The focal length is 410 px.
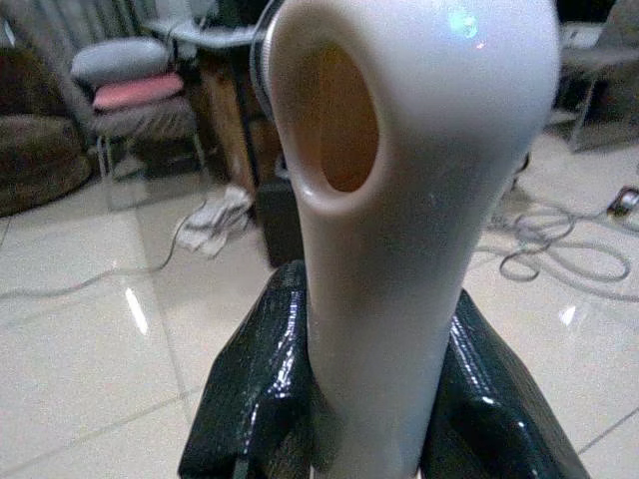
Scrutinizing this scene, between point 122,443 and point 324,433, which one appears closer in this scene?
point 324,433

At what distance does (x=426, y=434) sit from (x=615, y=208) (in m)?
1.663

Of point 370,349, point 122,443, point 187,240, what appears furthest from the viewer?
point 187,240

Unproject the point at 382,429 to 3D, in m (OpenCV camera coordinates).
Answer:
(0.009, 0.029, 0.061)

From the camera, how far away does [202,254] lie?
4.399ft

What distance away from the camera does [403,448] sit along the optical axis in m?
0.064

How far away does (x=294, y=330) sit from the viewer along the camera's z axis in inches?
2.43

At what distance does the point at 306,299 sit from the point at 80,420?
40.64 inches

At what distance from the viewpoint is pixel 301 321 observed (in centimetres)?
6.3

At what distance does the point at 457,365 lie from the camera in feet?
0.199

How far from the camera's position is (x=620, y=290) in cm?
110.0

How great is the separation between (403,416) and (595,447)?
962 millimetres

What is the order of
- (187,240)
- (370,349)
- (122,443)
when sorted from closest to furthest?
(370,349)
(122,443)
(187,240)

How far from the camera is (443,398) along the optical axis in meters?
0.060

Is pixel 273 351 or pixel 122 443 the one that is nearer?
pixel 273 351

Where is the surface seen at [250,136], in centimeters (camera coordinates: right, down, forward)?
(-21.7, -30.5, 121.0)

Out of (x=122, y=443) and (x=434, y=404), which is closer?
(x=434, y=404)

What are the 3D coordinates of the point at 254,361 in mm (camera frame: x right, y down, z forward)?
(-10, 18, 58)

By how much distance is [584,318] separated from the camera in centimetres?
102.4

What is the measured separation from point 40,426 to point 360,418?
3.540 ft

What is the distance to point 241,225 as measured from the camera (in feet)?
4.810
